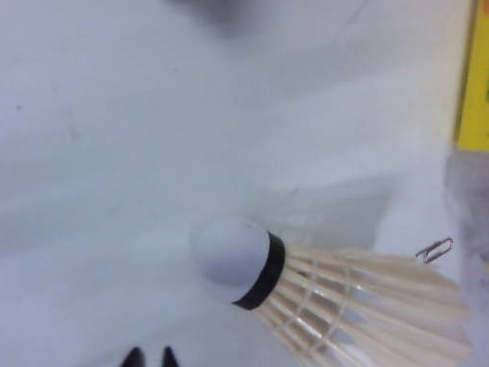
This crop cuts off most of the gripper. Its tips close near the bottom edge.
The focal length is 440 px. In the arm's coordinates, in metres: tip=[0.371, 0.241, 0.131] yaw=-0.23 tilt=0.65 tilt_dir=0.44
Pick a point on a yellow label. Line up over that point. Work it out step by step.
Yellow label: pixel (478, 133)
Where the gripper would land: (88, 276)
Gap right in the picture ≈ 0.162 m
Gap up in the picture ≈ 0.043 m
Picture right, in the arm's axes = (cos(yaw), sin(yaw)) = (cos(-0.23), sin(-0.23)) = (0.974, -0.228)
Picture up, in the arm's axes = (-sin(yaw), cos(yaw)) = (0.228, 0.974)
Move = gap right × picture right + gap up × picture up = 0.162 × (0.974, -0.228) + 0.043 × (0.228, 0.974) = (0.168, 0.005) m
Goal = tip + move = (0.371, 0.241) + (0.168, 0.005) = (0.539, 0.246) m
Length of the move = √(0.168² + 0.005²) = 0.168 m
Lined up before moving (within 0.02 m)? 0.168 ≥ 0.02, so no
